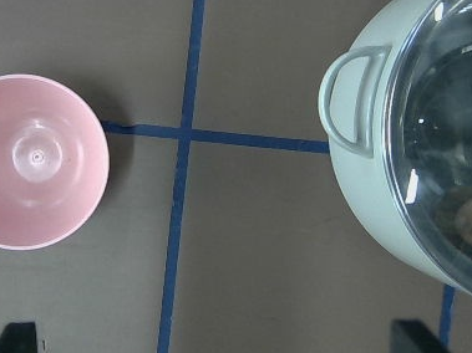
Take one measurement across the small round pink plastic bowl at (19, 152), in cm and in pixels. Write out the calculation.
Physical span ≈ 13.4 cm
Edges: (20, 75), (20, 249)
Span in pixels = 249 - 75 = 174 px
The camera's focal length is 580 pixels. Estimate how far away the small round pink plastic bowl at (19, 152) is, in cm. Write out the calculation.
Distance = focal length · physical span / span in pixels = 580 · 13.4 / 174 = 44.7 cm
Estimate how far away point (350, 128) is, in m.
0.39
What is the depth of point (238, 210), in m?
0.49
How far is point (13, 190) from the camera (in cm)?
48.8
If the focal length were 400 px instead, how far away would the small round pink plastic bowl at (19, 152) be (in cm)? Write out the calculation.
Distance = focal length · physical span / span in pixels = 400 · 13.4 / 174 = 30.8 cm
